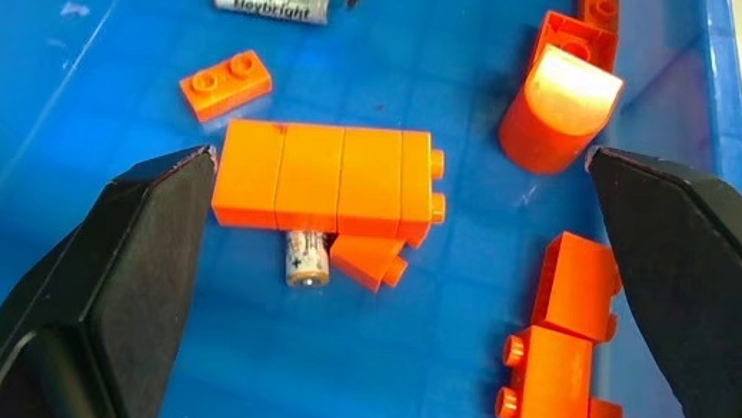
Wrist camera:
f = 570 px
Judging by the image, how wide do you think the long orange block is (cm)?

1.7 cm

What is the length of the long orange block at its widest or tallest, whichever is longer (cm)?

3.2 cm

